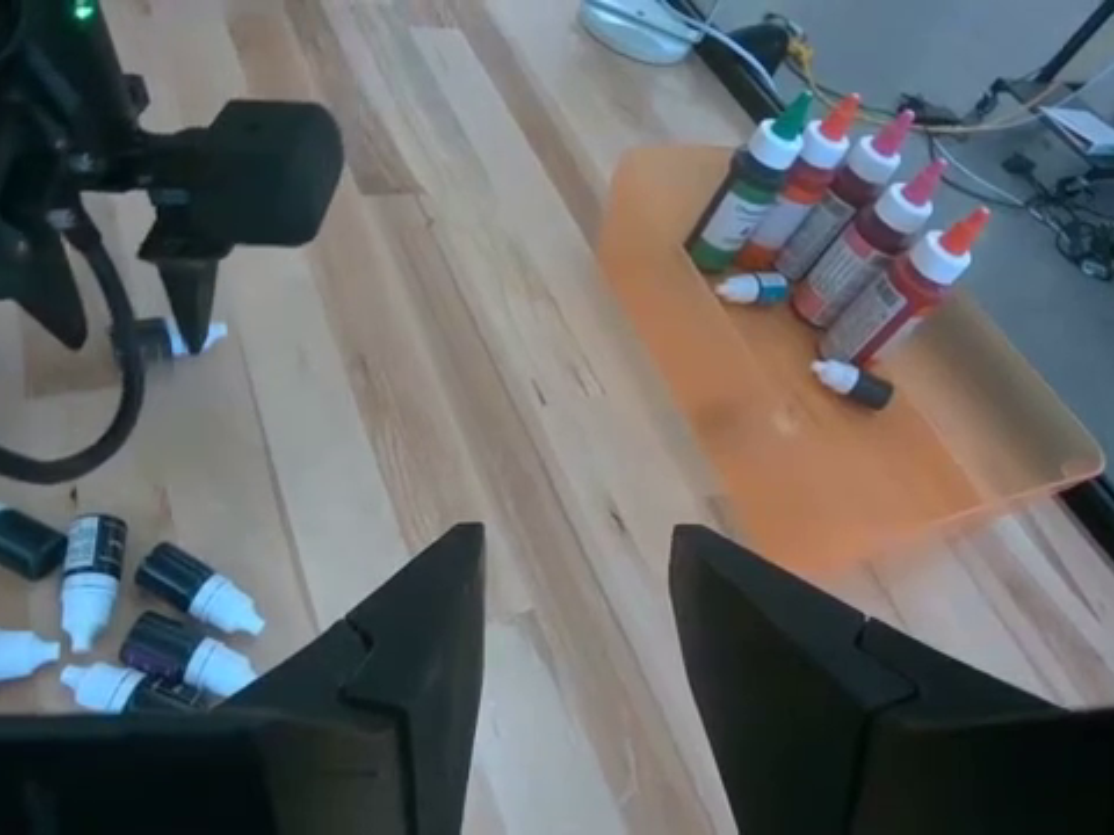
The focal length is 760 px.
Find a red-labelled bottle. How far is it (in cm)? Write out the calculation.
Position in the image: (901, 300)
Edge pixels: (841, 358), (987, 212)
Apparent span = sqrt((987 - 841)**2 + (358 - 212)**2) = 206 px
True span ~ 10.7 cm
Depth = focal length * true span / apparent span = 760 * 10.7 / 206 = 39.5 cm
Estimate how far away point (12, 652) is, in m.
0.245
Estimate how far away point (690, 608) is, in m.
0.096
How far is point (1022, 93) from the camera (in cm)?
285.6
